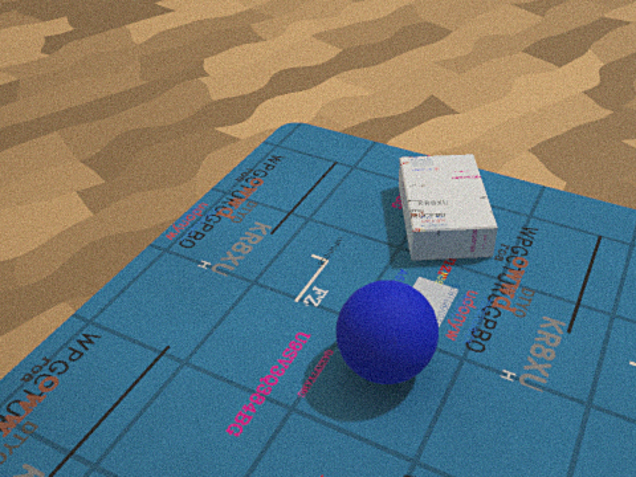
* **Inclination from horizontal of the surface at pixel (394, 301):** 9 degrees
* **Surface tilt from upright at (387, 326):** 54 degrees
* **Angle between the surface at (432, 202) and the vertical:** 90 degrees
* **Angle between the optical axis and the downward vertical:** 49 degrees
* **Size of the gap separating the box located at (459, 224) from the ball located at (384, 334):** 1.8 inches
